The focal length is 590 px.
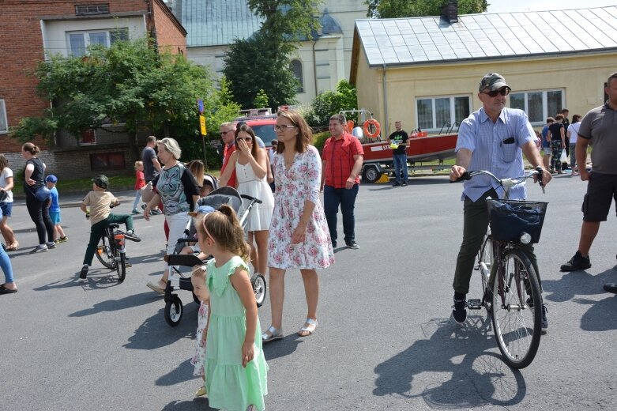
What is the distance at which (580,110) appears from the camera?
92.4 ft

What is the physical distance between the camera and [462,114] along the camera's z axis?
94.2 ft

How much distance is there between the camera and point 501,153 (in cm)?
493

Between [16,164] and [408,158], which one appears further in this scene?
[16,164]

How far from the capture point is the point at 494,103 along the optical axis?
478cm

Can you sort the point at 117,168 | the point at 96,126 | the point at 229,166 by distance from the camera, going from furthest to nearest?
1. the point at 117,168
2. the point at 96,126
3. the point at 229,166

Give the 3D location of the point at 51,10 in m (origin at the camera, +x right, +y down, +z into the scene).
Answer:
(-12.64, -9.59, 28.86)

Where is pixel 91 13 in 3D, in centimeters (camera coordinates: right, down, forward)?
(-1085, -957, 2928)

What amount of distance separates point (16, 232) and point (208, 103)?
14.9 meters

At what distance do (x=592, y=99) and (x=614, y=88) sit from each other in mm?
24489

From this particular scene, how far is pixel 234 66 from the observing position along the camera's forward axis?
45.0 metres

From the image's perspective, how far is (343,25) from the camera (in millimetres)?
60625

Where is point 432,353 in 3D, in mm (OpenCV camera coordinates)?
(988, 1180, 4668)

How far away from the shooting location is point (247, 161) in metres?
6.70

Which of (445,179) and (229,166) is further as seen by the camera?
(445,179)

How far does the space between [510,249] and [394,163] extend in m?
14.6

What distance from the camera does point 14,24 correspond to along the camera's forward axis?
28.5m

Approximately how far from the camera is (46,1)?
94.1 feet

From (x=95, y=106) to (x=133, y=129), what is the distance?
2.95m

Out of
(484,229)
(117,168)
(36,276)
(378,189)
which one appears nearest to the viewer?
(484,229)

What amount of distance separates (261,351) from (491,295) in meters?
2.17

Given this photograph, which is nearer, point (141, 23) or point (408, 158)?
point (408, 158)

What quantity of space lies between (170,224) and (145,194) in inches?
32.6
